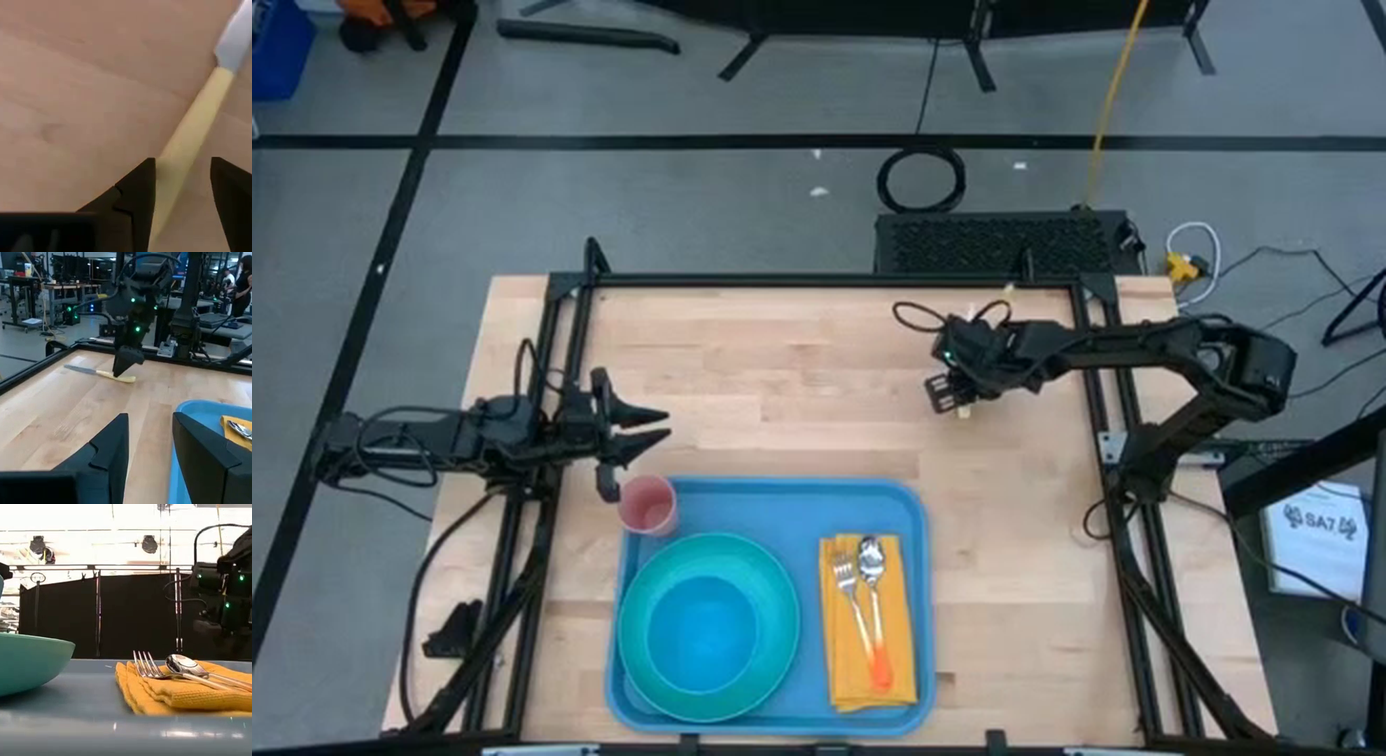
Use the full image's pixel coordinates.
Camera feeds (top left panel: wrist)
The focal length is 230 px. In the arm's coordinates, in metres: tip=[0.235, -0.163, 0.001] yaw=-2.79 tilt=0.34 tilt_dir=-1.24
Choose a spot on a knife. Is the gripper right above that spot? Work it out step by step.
Knife: at (198, 122)
Spot straight below the gripper: (181, 164)
Error right in the image ≈ 0.008 m
Error up in the image ≈ 0.021 m
Image right, in the arm's axes = (cos(yaw), sin(yaw)) = (cos(-2.79), sin(-2.79)) = (-0.939, -0.344)
Image up, in the arm's axes = (-sin(yaw), cos(yaw)) = (0.344, -0.939)
Move = error right · image right + error up · image up = 0.008 · (-0.939, -0.344) + 0.021 · (0.344, -0.939) = (0.000, -0.022) m
New position = tip + move = (0.235, -0.163) + (0.000, -0.022) = (0.235, -0.185) m
Distance to move = √(0.000² + (-0.022)²) = 0.022 m
Lined up (within 0.02 m)? 0.022 ≥ 0.02, so no
